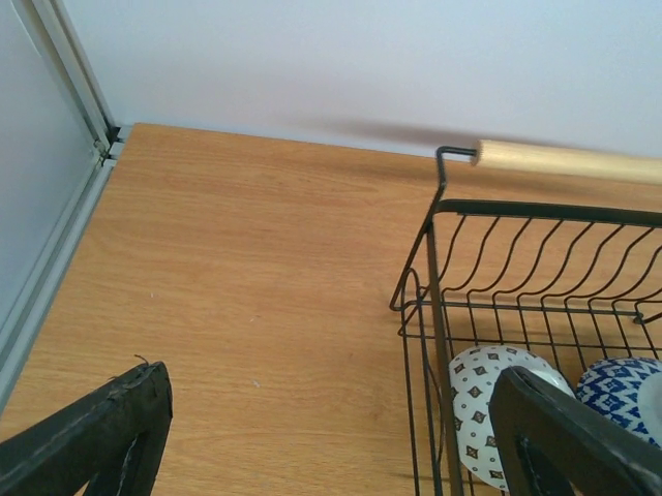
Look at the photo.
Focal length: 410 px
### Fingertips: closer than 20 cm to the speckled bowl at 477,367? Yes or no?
No

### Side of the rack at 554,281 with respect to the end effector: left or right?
Confirmed: right.

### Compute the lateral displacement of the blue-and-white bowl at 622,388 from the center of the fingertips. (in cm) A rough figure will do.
24 cm right, approximately.

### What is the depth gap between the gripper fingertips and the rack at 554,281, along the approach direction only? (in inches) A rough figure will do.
Still 12 in.

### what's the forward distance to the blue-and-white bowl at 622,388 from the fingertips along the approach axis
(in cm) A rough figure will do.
About 18 cm, forward only.

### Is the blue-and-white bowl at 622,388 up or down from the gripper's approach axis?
The gripper should go down.

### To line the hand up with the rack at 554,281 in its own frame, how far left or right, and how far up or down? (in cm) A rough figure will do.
The alignment correction needed for the rack at 554,281 in the gripper frame is 23 cm right and 15 cm down.

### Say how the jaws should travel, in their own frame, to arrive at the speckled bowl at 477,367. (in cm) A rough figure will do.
It's 12 cm right, 16 cm down and 18 cm forward in the gripper's frame.

